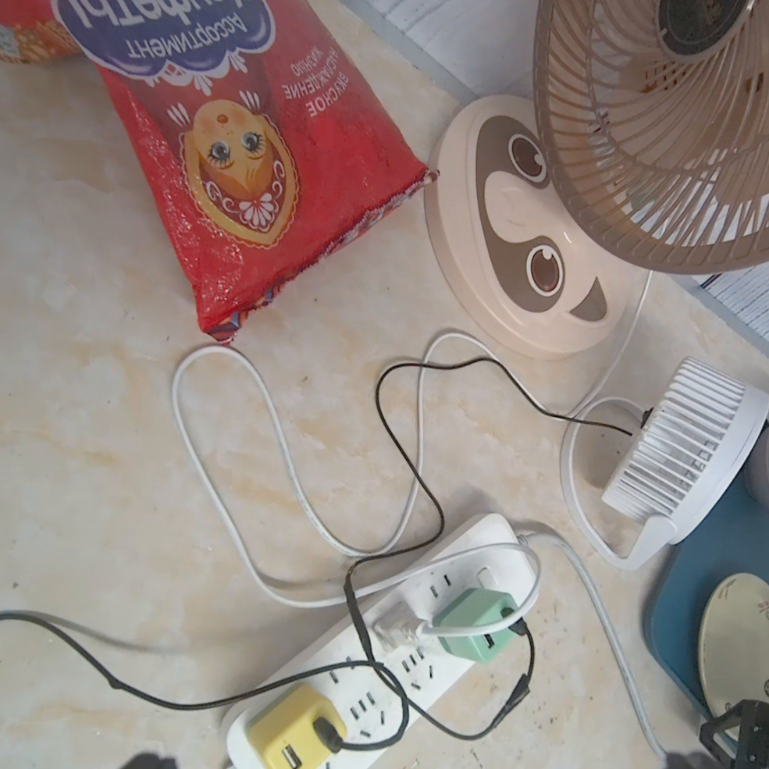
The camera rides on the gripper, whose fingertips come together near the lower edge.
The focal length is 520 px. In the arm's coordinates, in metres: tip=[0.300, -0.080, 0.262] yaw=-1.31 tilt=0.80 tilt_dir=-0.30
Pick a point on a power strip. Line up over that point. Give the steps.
Power strip: at (368, 679)
Where the gripper would land: (193, 616)
Offset right in the image ≈ 0.102 m
Offset up in the image ≈ -0.038 m
Image right, in the arm's axes = (cos(yaw), sin(yaw)) = (cos(-1.31), sin(-1.31)) = (0.258, -0.966)
Image up, in the arm's axes = (-sin(yaw), cos(yaw)) = (0.966, 0.258)
Move = offset right * image right + offset up * image up = 0.102 * (0.258, -0.966) + (-0.038) * (0.966, 0.258) = (-0.010, -0.108) m
Target = tip + move = (0.300, -0.080) + (-0.010, -0.108) = (0.290, -0.188) m
Length of the move = sqrt((-0.010)^2 + (-0.108)^2) = 0.108 m
Already lined up (within 0.02 m)? 0.108 >= 0.02, so no
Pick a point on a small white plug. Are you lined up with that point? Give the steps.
Small white plug: at (392, 623)
Where the gripper would land: (193, 616)
Offset right in the image ≈ 0.117 m
Offset up in the image ≈ -0.007 m
Image right, in the arm's axes = (cos(yaw), sin(yaw)) = (cos(-1.31), sin(-1.31)) = (0.258, -0.966)
Image up, in the arm's axes = (-sin(yaw), cos(yaw)) = (0.966, 0.258)
Move = offset right * image right + offset up * image up = 0.117 * (0.258, -0.966) + (-0.007) * (0.966, 0.258) = (0.023, -0.115) m
Target = tip + move = (0.300, -0.080) + (0.023, -0.115) = (0.323, -0.195) m
Length of the move = sqrt(0.023^2 + (-0.115)^2) = 0.117 m
Lined up (within 0.02 m)? 0.117 >= 0.02, so no
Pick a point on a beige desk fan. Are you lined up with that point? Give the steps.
Beige desk fan: at (505, 201)
Where the gripper would land: (193, 616)
Offset right in the image ≈ 0.218 m
Offset up in the image ≈ 0.302 m
Image right, in the arm's axes = (cos(yaw), sin(yaw)) = (cos(-1.31), sin(-1.31)) = (0.258, -0.966)
Image up, in the arm's axes = (-sin(yaw), cos(yaw)) = (0.966, 0.258)
Move = offset right * image right + offset up * image up = 0.218 * (0.258, -0.966) + 0.302 * (0.966, 0.258) = (0.348, -0.133) m
Target = tip + move = (0.300, -0.080) + (0.348, -0.133) = (0.648, -0.213) m
Length of the move = sqrt(0.348^2 + (-0.133)^2) = 0.373 m
Lined up (within 0.02 m)? 0.373 >= 0.02, so no
